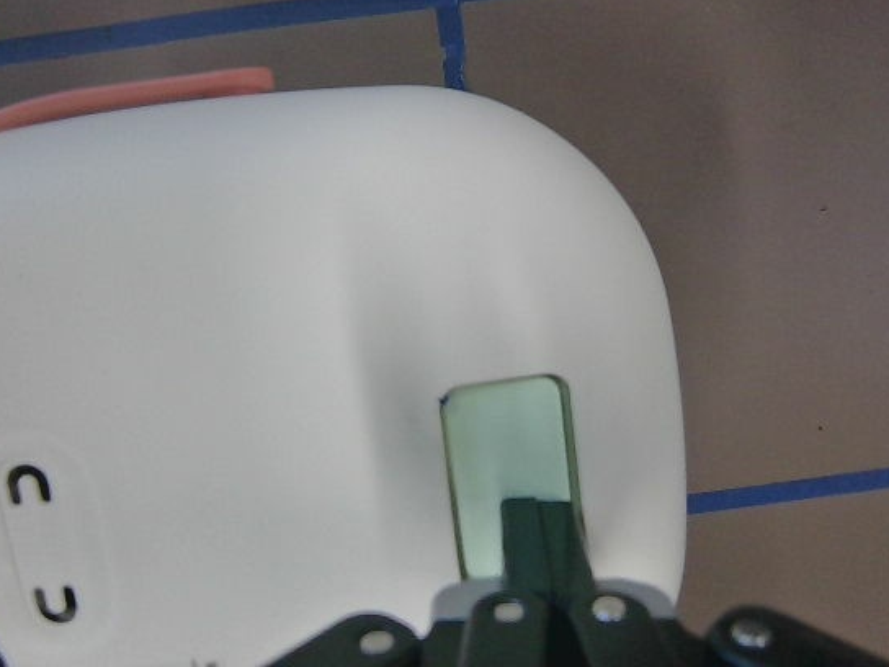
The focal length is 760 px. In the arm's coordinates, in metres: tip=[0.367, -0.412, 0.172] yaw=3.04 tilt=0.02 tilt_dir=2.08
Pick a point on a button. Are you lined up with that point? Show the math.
Button: at (507, 445)
Going straight down, the gripper lands at: (503, 360)
Error right in the image ≈ -0.007 m
Error up in the image ≈ 0.026 m, after correcting for the viewing angle (in raw pixels, the point is below the landing spot)
Image right, in the arm's axes = (cos(yaw), sin(yaw)) = (cos(3.04), sin(3.04)) = (-0.995, 0.101)
Image up, in the arm's axes = (-sin(yaw), cos(yaw)) = (-0.101, -0.995)
Move = error right × image right + error up × image up = -0.007 × (-0.995, 0.101) + 0.026 × (-0.101, -0.995) = (0.004, -0.027) m
Target = tip + move = (0.367, -0.412) + (0.004, -0.027) = (0.371, -0.439) m
Length of the move = √(0.004² + (-0.027)²) = 0.027 m
Lined up (within 0.02 m)? 0.027 ≥ 0.02, so no
